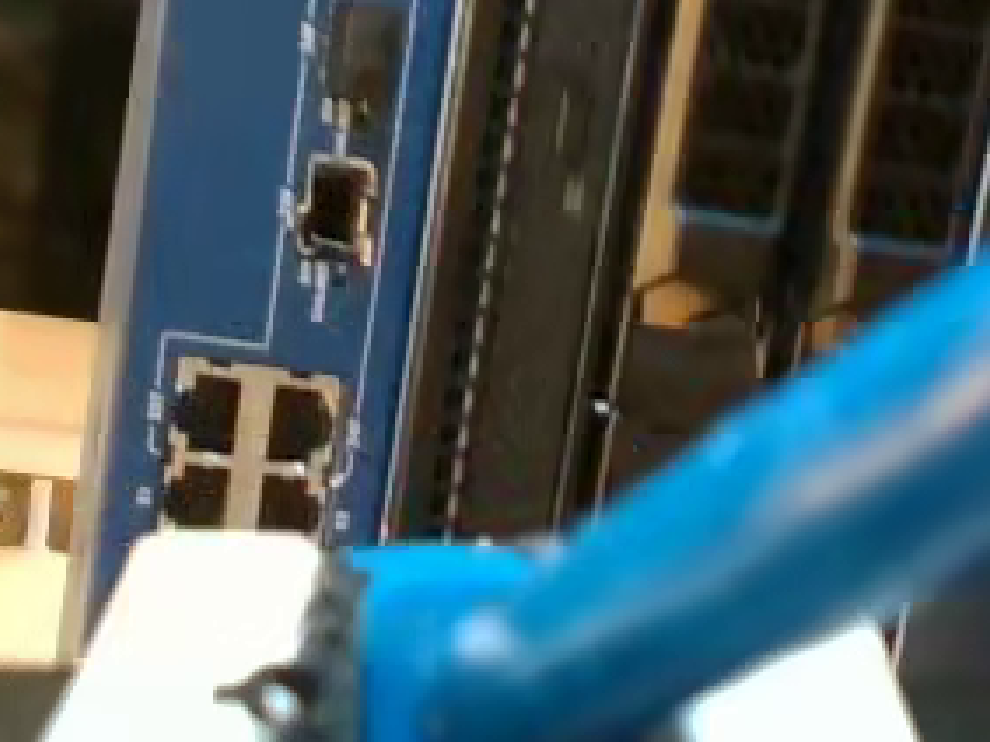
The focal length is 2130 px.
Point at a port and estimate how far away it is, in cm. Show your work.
Position in the image: (337, 183)
Opposite edges: (333, 259), (340, 158)
Apparent size = √((340 − 333)² + (259 − 158)²) = 101 px
True size ≈ 1.5 cm
Distance = focal length × true size / apparent size = 2130 × 1.5 / 101 = 31.6 cm
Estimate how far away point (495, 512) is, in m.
0.333
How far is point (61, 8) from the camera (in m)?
2.505
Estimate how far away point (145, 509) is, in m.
0.332
